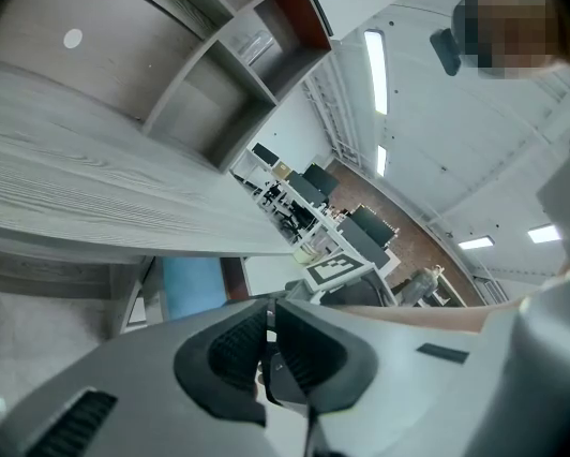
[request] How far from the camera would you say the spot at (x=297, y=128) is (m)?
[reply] 3.787 m
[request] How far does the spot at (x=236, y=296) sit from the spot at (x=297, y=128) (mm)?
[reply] 4445 mm
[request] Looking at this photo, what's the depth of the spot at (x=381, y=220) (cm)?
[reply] 206.1 cm
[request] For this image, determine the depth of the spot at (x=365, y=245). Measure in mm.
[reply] 2080 mm
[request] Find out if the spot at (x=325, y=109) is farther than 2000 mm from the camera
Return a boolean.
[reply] true
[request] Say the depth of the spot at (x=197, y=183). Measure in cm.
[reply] 28.8 cm
